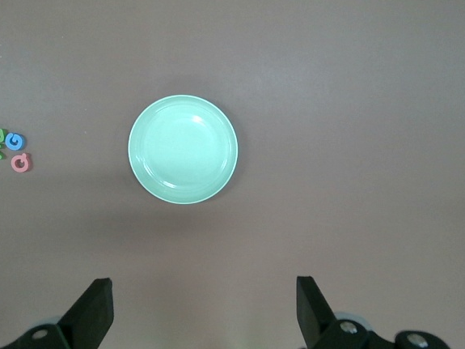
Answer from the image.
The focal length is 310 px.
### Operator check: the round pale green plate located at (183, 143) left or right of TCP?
Left.

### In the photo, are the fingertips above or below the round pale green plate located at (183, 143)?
Below.

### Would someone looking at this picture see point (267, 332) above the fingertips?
No.

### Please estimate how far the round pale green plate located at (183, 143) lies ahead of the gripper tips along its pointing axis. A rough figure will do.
17 in.

